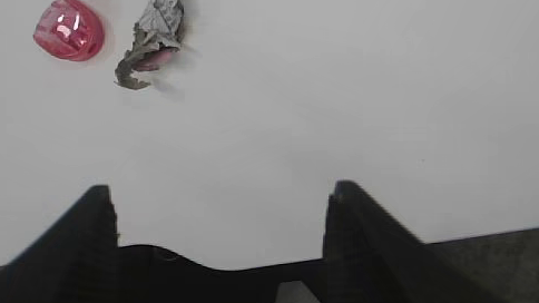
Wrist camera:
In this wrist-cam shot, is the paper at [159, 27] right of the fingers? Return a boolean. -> false
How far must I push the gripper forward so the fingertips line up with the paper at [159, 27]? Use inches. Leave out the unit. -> 9.0
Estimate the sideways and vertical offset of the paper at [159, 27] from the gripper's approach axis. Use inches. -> 1.3 left, 1.4 down
